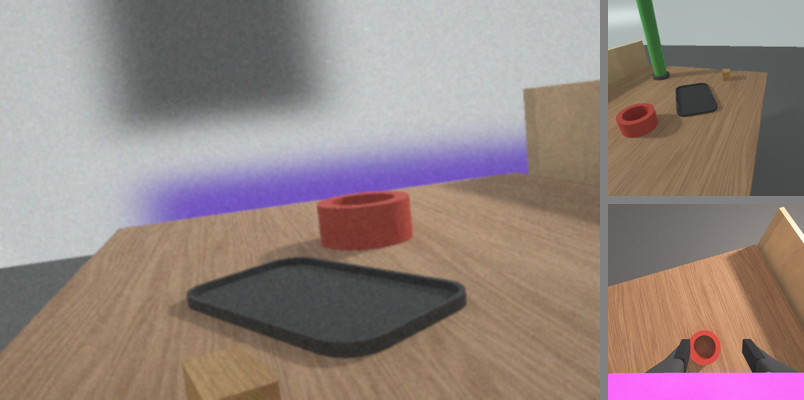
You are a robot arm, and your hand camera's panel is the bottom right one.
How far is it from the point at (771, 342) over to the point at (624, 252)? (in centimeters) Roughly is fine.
181 cm
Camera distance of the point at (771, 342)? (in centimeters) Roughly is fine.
44 cm
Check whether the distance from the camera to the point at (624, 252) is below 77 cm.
Nope
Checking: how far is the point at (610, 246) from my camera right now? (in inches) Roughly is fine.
58 in
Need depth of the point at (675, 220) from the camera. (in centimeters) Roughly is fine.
162 cm
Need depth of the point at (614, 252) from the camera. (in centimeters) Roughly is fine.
146 cm
